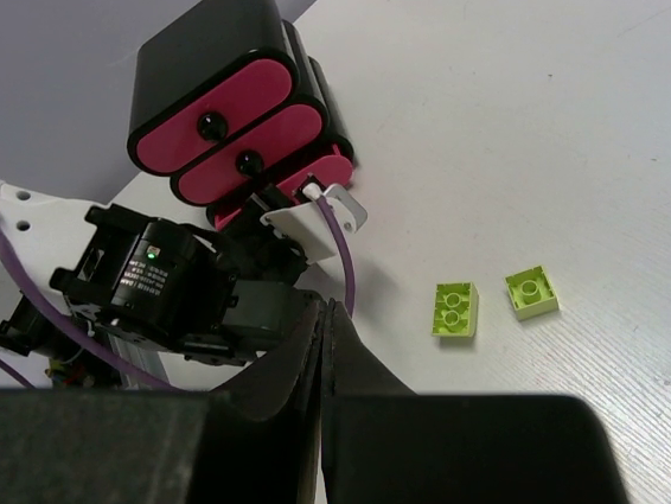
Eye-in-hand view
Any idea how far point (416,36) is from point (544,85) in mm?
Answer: 222 millimeters
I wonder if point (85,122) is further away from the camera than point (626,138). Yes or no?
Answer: yes
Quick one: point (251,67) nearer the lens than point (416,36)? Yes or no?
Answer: yes
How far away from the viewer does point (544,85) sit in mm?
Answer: 481 millimeters
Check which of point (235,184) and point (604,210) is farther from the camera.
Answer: point (235,184)
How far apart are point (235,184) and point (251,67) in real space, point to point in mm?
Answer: 139 millimeters
